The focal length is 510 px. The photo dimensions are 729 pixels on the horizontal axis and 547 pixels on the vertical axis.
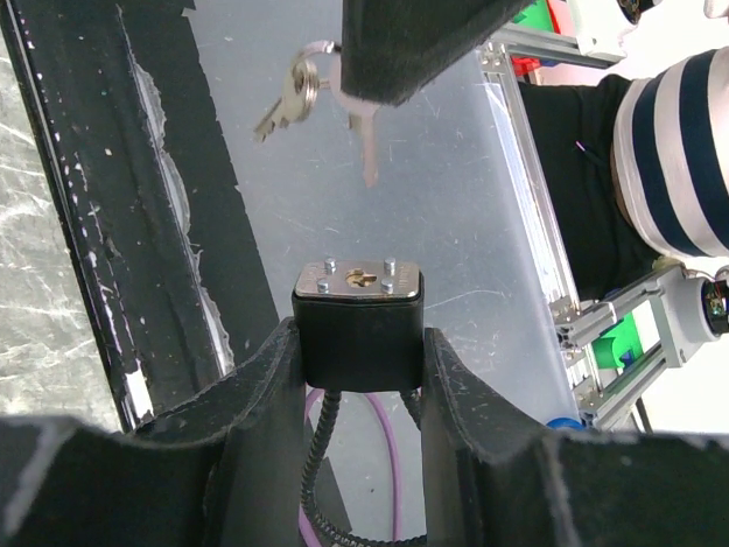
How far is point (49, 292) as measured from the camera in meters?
0.319

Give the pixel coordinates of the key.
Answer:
[366,139]

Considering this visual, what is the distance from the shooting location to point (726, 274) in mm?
791

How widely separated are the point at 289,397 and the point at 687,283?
898 mm

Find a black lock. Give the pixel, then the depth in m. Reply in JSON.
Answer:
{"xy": [357, 325], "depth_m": 0.124}

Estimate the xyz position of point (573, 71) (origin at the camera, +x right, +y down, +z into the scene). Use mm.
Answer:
(445, -430, 1046)

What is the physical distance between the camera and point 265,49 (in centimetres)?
44.5

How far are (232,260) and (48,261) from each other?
119mm

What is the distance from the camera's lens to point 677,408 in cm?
227.7

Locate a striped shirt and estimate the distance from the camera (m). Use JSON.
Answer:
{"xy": [715, 156], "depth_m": 0.764}

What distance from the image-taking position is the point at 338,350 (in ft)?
0.422

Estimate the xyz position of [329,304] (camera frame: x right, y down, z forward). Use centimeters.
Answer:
(-0.8, 0.8, 12.2)

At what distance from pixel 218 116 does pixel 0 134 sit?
14.4 centimetres

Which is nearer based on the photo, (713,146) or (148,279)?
(148,279)

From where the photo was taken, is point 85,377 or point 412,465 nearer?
point 85,377

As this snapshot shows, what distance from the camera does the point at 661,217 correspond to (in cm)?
83.8

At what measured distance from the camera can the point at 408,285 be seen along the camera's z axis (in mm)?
125

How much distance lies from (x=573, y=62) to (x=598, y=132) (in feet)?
0.590

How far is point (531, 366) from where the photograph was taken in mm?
607

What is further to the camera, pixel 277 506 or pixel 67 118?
pixel 67 118
